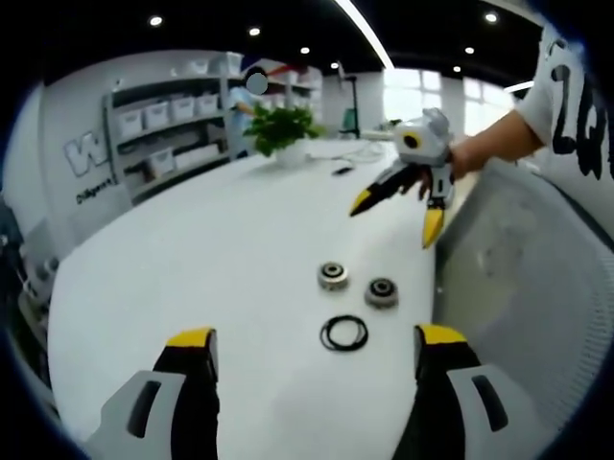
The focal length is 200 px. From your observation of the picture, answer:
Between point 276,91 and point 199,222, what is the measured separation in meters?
3.513

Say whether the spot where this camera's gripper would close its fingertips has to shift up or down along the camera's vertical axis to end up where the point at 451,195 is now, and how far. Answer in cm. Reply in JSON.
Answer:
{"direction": "up", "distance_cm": 11.3}

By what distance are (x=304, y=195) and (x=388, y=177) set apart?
0.984 feet

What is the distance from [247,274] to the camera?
0.300m

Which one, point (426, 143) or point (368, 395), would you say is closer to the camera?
point (368, 395)

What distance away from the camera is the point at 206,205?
0.583 meters

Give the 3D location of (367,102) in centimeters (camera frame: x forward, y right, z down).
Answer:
(396.0, 131.0, -315.0)

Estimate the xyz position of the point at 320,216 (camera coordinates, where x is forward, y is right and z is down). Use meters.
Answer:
(0.446, 0.018, -0.042)

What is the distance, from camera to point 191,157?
2.092 meters

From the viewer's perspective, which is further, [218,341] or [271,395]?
[218,341]

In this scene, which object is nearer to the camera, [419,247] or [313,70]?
[419,247]

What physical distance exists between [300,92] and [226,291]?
169.33 inches

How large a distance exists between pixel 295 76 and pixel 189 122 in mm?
2303

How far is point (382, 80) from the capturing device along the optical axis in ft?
11.668

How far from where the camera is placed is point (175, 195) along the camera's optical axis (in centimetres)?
78.0

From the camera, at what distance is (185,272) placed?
0.309m

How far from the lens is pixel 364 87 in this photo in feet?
12.603

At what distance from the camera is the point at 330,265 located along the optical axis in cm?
27.5

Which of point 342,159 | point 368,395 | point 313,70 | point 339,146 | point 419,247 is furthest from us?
point 313,70

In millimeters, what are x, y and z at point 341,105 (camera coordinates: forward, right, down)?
(3897, 640, -2905)

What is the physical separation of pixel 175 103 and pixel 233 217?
2.058m

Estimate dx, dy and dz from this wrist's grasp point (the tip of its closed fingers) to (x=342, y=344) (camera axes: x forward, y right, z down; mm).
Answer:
(77, 29, 58)

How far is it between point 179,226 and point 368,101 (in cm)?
497.6

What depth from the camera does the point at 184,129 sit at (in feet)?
6.895

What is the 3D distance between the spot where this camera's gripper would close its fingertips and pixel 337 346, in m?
0.095

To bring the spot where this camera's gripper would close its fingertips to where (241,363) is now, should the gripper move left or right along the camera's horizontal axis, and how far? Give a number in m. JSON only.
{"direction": "left", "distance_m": 0.079}

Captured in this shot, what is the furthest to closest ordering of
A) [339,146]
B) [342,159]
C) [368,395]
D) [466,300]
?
[339,146], [342,159], [466,300], [368,395]
